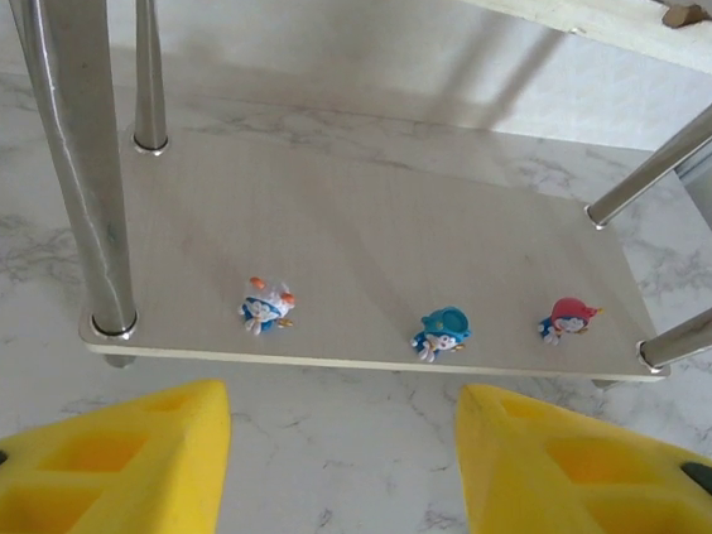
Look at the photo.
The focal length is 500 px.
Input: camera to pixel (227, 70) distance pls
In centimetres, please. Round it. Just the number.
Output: 51
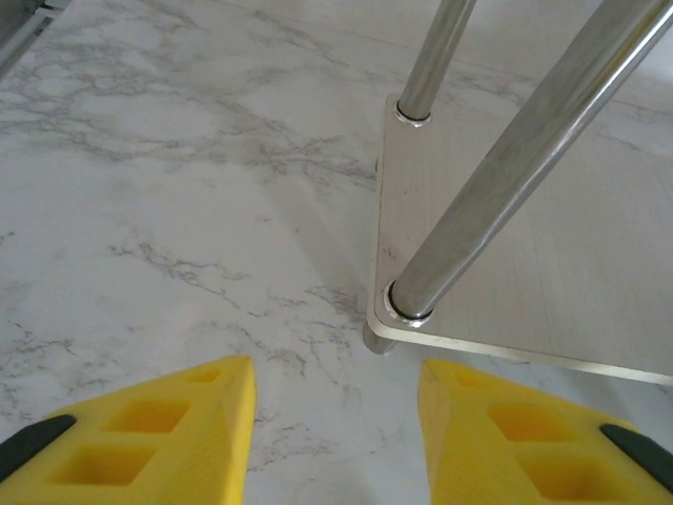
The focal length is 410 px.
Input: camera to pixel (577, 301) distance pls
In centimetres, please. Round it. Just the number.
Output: 25
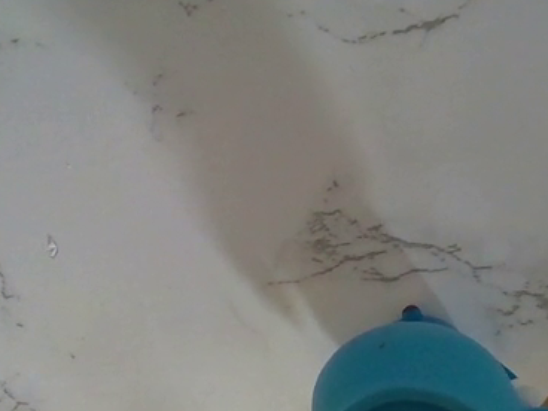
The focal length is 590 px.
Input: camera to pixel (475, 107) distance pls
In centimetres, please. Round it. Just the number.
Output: 10
